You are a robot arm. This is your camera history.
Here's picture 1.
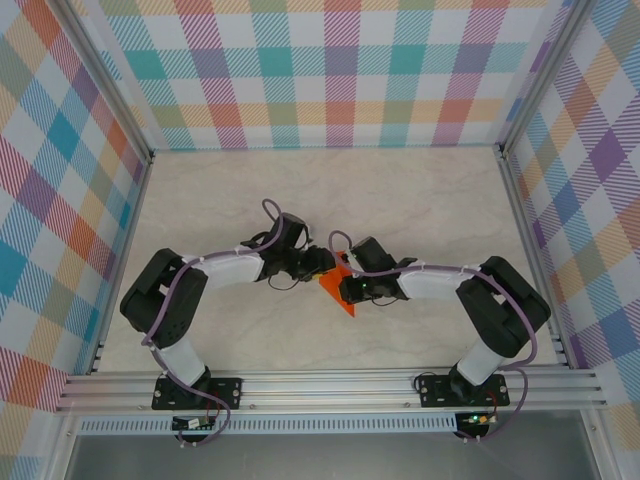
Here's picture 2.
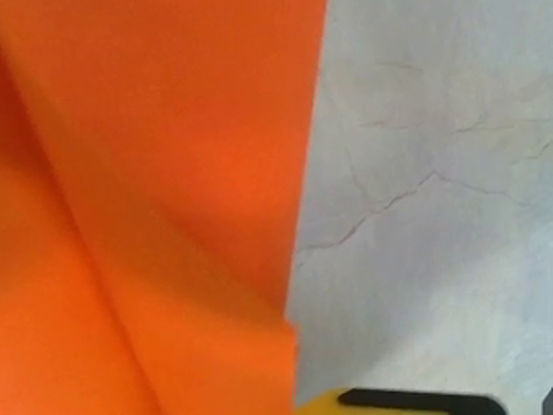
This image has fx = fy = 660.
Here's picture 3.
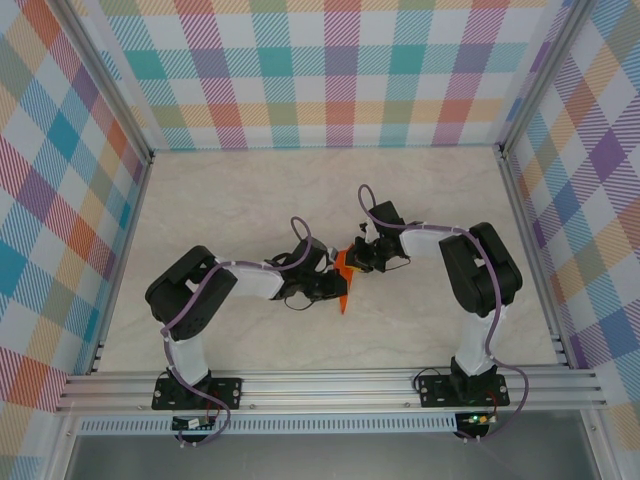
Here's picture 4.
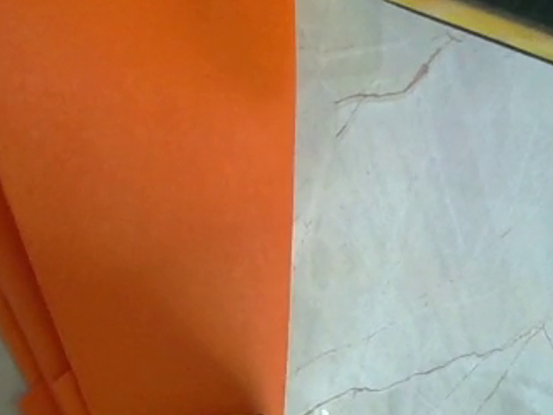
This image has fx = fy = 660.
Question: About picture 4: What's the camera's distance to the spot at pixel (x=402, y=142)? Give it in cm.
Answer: Around 11.5cm

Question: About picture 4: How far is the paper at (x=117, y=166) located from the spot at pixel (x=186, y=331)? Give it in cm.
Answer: Around 2.4cm

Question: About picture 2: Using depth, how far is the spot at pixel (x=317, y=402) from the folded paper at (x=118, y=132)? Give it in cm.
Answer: Around 8.2cm

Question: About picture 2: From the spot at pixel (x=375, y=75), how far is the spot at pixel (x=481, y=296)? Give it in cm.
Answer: Around 12.7cm

